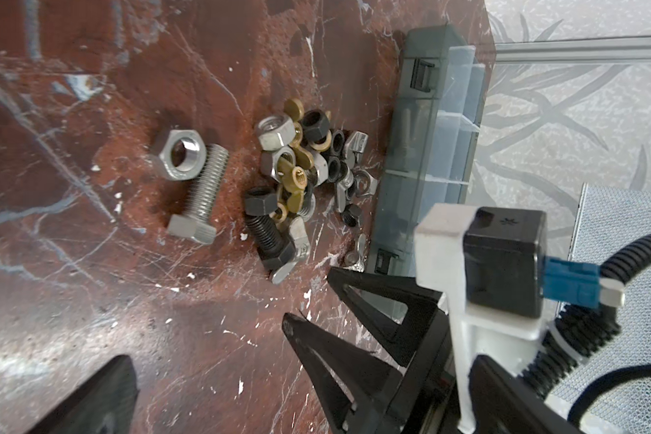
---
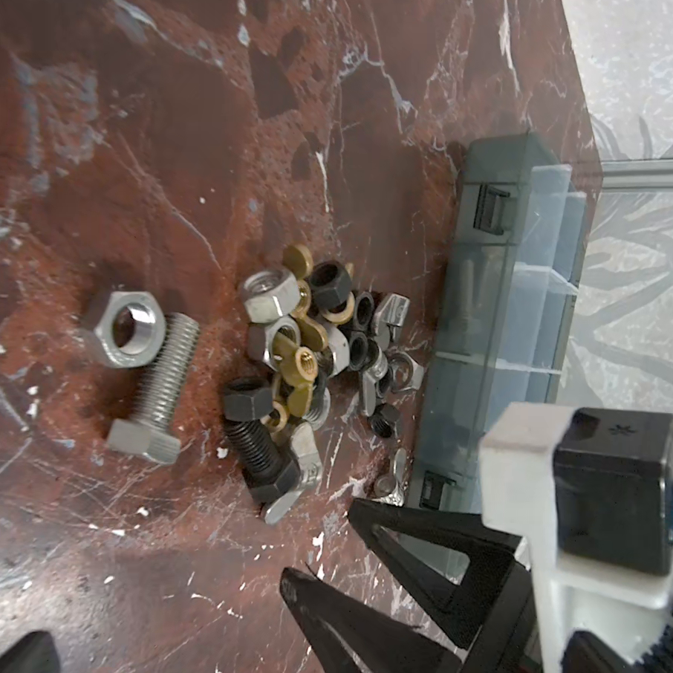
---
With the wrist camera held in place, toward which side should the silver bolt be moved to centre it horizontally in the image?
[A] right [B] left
A
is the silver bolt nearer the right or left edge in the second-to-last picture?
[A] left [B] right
A
